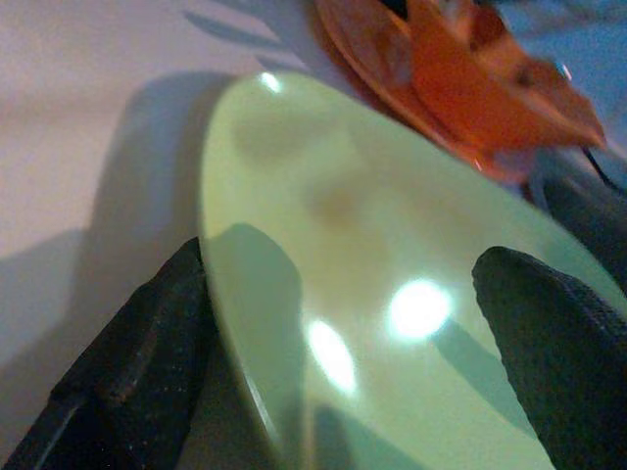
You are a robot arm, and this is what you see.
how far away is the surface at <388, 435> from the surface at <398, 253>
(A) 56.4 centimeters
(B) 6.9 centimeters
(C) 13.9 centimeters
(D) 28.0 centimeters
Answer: B
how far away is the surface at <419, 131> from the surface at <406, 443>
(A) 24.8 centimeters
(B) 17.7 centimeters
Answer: B
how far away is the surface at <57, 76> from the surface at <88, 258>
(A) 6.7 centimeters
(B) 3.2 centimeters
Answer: A
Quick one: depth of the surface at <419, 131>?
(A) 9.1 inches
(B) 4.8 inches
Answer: A
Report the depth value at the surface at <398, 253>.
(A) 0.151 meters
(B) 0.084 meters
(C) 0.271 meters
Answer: A
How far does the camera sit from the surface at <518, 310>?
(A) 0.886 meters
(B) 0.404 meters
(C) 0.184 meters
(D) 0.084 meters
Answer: D
